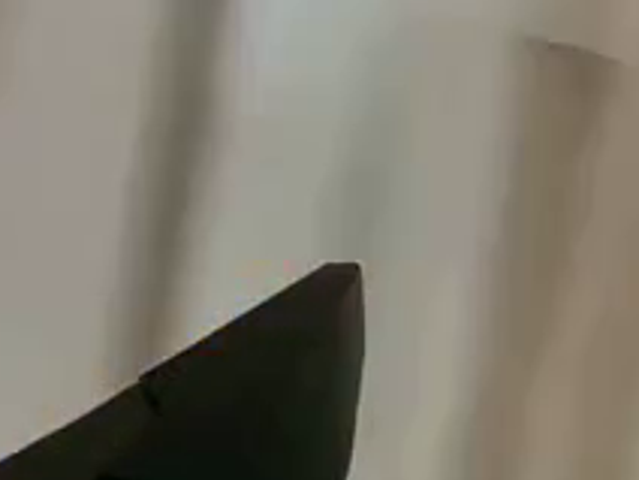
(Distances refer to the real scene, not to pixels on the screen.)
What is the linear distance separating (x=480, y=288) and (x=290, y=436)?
27.3 centimetres

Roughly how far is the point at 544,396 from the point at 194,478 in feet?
1.015

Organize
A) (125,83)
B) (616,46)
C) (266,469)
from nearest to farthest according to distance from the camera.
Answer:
(266,469) → (125,83) → (616,46)

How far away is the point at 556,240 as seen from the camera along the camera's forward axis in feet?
1.140

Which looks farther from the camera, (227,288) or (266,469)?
(227,288)

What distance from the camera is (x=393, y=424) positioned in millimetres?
359

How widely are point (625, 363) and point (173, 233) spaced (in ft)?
0.557

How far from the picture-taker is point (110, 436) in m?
0.072

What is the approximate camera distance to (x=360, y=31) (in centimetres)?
33.0

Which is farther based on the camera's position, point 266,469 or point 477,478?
point 477,478

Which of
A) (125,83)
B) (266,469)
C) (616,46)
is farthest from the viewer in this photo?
(616,46)

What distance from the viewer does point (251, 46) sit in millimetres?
331

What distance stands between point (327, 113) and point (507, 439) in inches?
5.38

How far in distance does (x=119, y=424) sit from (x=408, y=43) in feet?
0.898

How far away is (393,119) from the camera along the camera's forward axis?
33.7 centimetres

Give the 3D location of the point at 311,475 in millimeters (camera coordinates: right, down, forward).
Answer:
(0, 20, 89)

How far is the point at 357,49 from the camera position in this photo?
332 millimetres

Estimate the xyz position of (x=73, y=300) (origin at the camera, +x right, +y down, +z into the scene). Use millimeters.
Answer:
(-69, 17, 302)

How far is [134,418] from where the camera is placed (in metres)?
0.075

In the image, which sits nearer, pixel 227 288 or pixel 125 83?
pixel 125 83

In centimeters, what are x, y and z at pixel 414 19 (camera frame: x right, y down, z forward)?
(3.3, -7.5, 33.0)

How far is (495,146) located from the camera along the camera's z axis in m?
0.340
